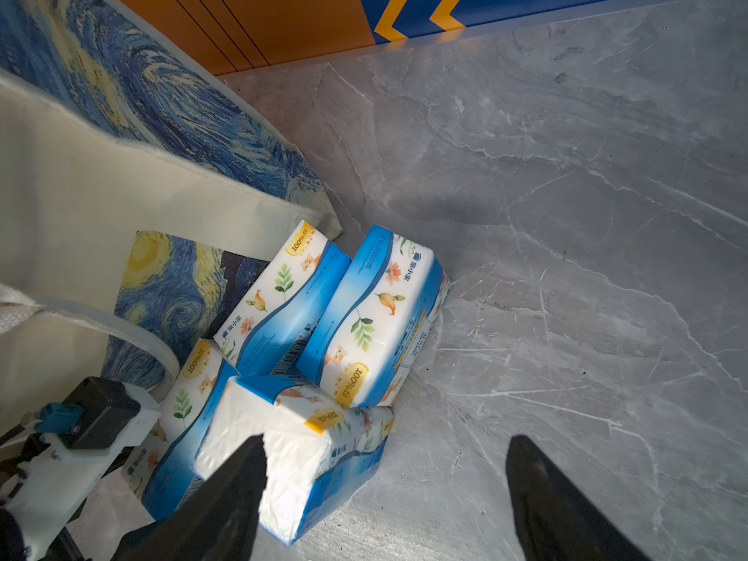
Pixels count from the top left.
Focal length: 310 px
Is it an upward or downward move in the gripper's image to point at the cream canvas bag located at (45, 194)?
Up.

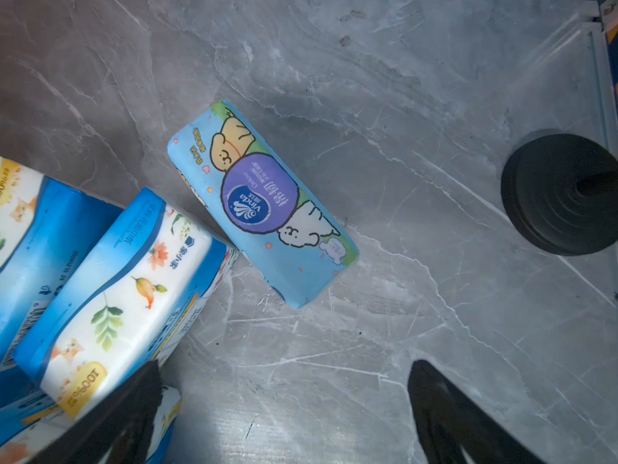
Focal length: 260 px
Is it an upward or downward move in the gripper's image to point at the pale blue pack located at (264, 204)?
Up.

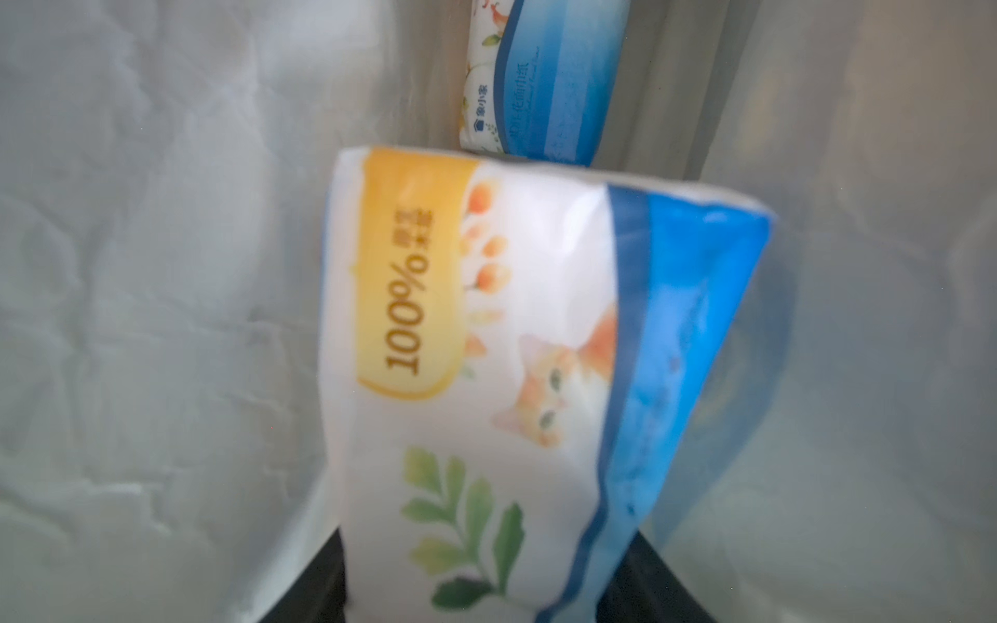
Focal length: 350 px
Is it an upward or downward move in the gripper's image to point at the canvas bag located at (162, 269)?
Up.

